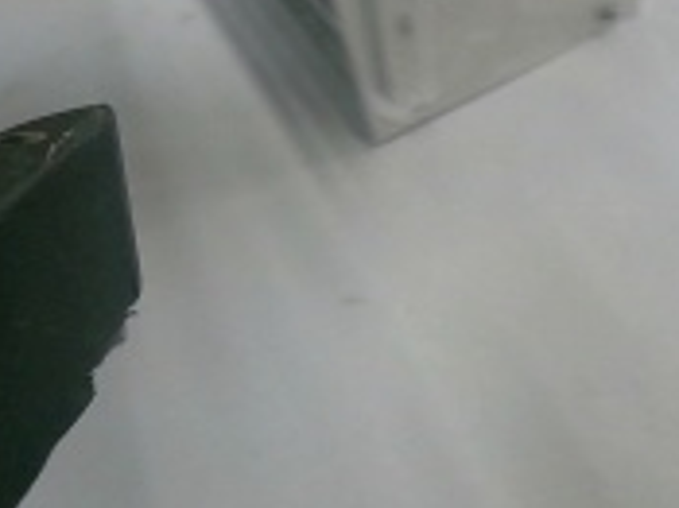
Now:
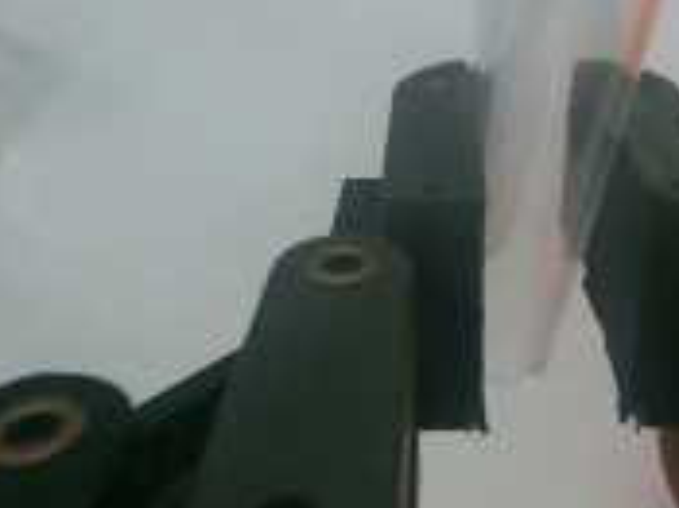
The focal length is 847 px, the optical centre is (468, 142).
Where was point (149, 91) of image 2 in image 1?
out of view
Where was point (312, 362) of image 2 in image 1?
on the gripper
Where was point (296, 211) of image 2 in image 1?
out of view
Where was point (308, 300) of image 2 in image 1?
on the gripper
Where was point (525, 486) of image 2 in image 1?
out of view
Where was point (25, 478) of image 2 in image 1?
on the gripper
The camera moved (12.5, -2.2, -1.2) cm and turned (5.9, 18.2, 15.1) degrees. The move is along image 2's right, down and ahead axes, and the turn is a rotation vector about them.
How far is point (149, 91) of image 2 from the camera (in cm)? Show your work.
In image 1: out of view, so can't triangulate
Estimated depth ≈ 32.4 cm
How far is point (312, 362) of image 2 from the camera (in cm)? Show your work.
In image 1: it moves with the camera, so can't triangulate
Estimated depth ≈ 6.2 cm
